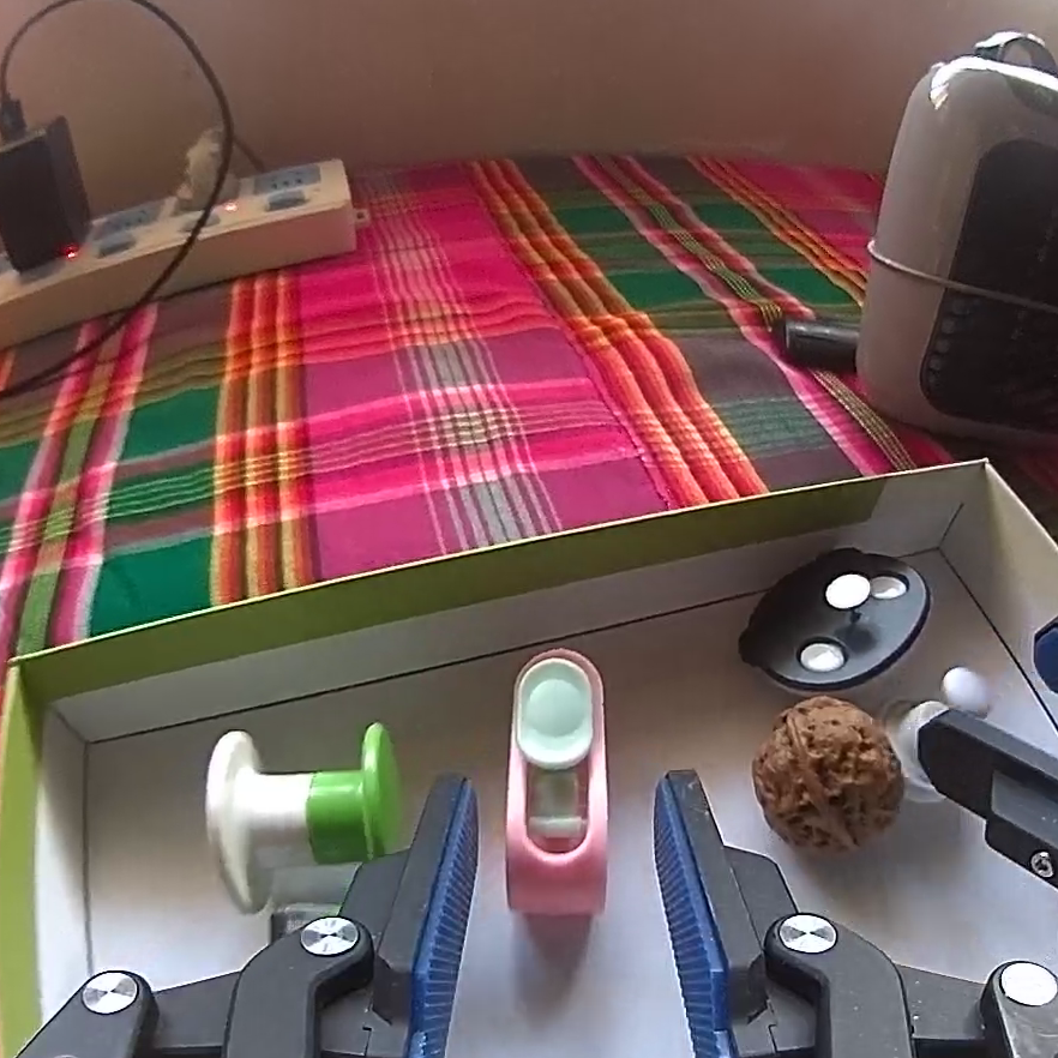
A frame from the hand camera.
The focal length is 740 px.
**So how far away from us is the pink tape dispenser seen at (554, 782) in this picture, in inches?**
Approx. 5.2 inches.

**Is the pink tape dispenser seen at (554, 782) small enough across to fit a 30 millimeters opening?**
Yes.

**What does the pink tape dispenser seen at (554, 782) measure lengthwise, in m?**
Approx. 0.050 meters.

